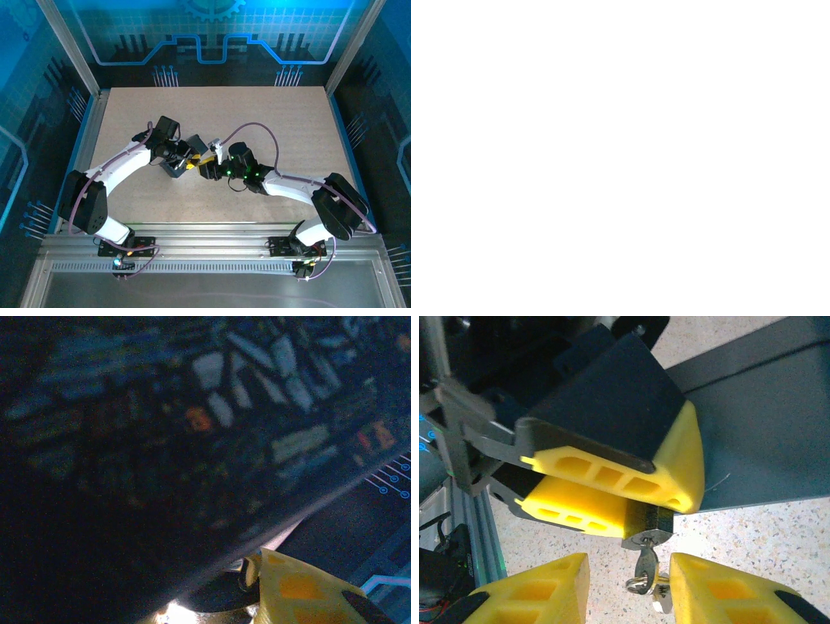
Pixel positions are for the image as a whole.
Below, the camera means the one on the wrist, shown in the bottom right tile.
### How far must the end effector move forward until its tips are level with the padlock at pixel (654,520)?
0.9 cm

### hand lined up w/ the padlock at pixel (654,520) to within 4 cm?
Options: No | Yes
Yes

